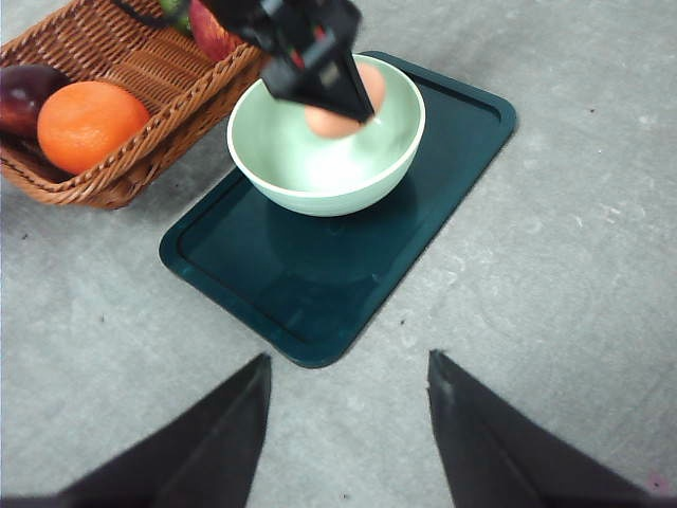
| the point at 554,461 compared to the point at 433,210, nearer | the point at 554,461 |
| the point at 455,354 distance to camera | 11.7 inches |
| the point at 154,469 camera distance | 2.9 inches |
